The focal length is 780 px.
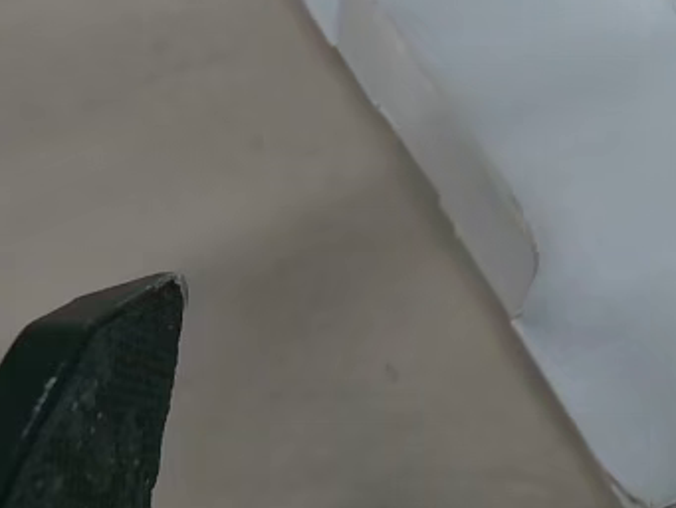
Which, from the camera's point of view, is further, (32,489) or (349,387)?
(349,387)

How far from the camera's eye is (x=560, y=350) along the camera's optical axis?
0.149m

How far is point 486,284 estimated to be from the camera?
15.6cm

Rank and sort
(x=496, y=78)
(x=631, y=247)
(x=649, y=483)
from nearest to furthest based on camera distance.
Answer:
(x=649, y=483)
(x=631, y=247)
(x=496, y=78)

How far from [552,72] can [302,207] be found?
0.067m

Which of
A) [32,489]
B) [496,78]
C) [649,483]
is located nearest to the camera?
[32,489]

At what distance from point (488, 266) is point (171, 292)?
0.078 metres

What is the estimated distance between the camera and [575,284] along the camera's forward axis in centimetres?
15.4

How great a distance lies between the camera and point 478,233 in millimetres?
161

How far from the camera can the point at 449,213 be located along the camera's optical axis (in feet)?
0.539

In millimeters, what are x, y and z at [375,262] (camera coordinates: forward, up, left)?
(160, -2, -8)

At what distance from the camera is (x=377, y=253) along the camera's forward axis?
0.529 ft

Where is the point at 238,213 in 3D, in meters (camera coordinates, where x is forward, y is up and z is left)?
(0.166, 0.008, 0.020)

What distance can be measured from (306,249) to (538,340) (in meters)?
0.049

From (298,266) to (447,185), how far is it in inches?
1.42

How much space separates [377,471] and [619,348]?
5.1 cm

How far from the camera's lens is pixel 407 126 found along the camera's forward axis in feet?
0.575

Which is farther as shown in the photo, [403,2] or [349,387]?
[403,2]

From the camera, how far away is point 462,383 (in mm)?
148

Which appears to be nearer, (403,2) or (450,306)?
(450,306)

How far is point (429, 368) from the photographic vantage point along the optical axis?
14.9cm

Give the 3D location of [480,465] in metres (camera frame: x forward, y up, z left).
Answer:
(0.140, -0.037, -0.025)

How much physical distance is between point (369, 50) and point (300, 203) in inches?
1.73
